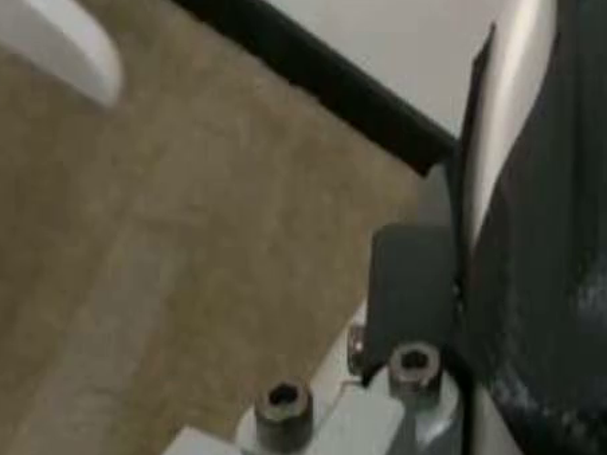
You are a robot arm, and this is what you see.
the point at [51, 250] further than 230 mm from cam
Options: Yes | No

Yes

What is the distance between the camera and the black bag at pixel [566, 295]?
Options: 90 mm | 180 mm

90 mm

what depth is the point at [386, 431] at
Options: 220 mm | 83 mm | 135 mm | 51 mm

83 mm

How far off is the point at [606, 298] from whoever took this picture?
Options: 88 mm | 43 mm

88 mm

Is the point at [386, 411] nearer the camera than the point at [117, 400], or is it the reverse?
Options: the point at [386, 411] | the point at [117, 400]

the point at [386, 411]

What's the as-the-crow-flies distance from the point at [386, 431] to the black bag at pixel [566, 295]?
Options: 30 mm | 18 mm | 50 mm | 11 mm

30 mm

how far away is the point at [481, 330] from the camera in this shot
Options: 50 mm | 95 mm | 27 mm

95 mm

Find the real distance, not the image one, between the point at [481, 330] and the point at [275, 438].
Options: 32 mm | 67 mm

32 mm

